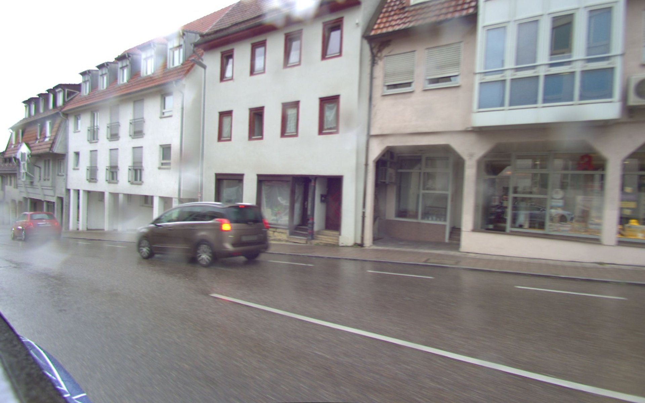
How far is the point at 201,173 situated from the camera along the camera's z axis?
18.3m

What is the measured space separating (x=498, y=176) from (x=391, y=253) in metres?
5.67

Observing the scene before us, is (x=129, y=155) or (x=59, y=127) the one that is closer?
(x=129, y=155)

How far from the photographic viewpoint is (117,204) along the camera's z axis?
25057 mm

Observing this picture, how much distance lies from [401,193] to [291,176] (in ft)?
15.1

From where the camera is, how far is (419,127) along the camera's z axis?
34.6ft

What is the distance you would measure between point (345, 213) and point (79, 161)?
23348 mm

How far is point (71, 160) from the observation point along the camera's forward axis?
2628 cm

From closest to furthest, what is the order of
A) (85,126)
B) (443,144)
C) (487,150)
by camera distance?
(487,150)
(443,144)
(85,126)

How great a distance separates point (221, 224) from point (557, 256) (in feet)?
28.3

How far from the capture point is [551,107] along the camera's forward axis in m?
8.18

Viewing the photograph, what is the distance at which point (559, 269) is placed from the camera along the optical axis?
851 cm

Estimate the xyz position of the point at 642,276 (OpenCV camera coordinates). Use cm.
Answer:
(746, 171, 770)

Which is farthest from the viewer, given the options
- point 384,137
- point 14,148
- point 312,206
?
point 14,148

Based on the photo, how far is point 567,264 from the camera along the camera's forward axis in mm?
8233

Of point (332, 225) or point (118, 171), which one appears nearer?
point (332, 225)

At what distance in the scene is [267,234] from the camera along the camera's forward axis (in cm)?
801

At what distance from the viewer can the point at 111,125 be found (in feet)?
73.3

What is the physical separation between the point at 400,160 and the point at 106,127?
20137 mm

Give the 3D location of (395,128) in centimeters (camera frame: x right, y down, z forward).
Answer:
(256, -229, 1095)

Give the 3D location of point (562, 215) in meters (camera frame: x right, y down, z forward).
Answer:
(7.66, 0.45, 10.50)

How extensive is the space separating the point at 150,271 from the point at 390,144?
1557cm
